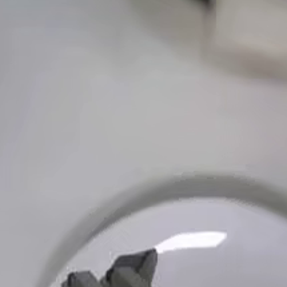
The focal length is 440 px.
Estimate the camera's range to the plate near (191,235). 39.6 cm
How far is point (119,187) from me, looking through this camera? 41.4 cm
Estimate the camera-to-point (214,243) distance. 39.5 cm
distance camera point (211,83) 42.3 cm
